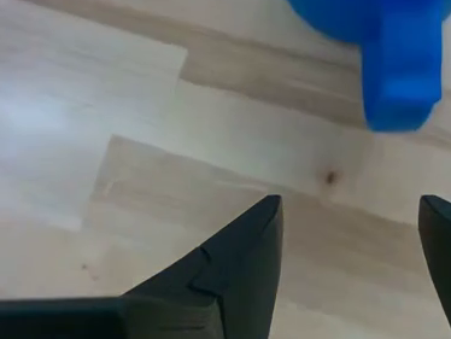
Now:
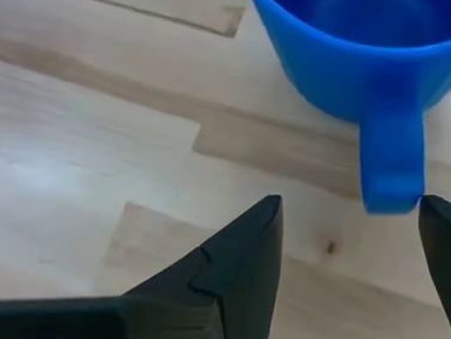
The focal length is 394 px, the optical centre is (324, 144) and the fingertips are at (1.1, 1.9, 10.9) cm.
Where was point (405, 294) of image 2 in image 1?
[408, 223]
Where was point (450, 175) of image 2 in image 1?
out of view
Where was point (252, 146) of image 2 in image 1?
[246, 73]
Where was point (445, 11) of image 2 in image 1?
out of view
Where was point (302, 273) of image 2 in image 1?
[303, 207]
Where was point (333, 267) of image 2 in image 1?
[334, 197]
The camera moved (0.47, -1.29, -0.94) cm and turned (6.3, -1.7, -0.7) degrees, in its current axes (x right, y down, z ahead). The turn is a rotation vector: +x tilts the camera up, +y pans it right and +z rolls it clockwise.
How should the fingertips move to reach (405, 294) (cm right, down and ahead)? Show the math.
In image 1: (408, 223)
Lens distortion: small
Without the rotation = (408, 223) rotated by (-6.3, 1.7, 0.7) degrees = (422, 271)
Disparity in y = 271 - 294 = -23 px
Pixels from centre = 271 - 144 = 127 px
Depth = (focal length * move down - pixels from centre * move ahead) / disparity = (394 * (-1.29) - 127 * (-0.94)) / (-23) = (-508.26 - (-119.38)) / (-23) = -388.88 / (-23) = 16.9 cm
Right of the camera = (x - centre x) * depth / focal length = (405 - 324) * 16.9 / 394 = 3.5 cm
Down from the camera = (y - centre y) * depth / focal length = (294 - 144) * 16.9 / 394 = 6.4 cm
From the fingertips = (right, down, depth) - fingertips = (3.5, 6.4, 16.9) - (1.1, 1.9, 10.9) = (2.4, 4.5, 6.0) cm
Is that point where the fingertips would close? no
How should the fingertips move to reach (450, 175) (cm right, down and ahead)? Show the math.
In image 1: out of view, so can't triangulate
Estimated depth: about 17.3 cm
Right of the camera = (x - centre x) * depth / focal length = (450 - 324) * 17.3 / 394 = 5.5 cm
Down from the camera = (y - centre y) * depth / focal length = (175 - 144) * 17.3 / 394 = 1.4 cm
From the fingertips = (right, down, depth) - fingertips = (5.5, 1.4, 17.3) - (1.1, 1.9, 10.9) = (4.4, -0.5, 6.4) cm
Is that point where the fingertips would close? no
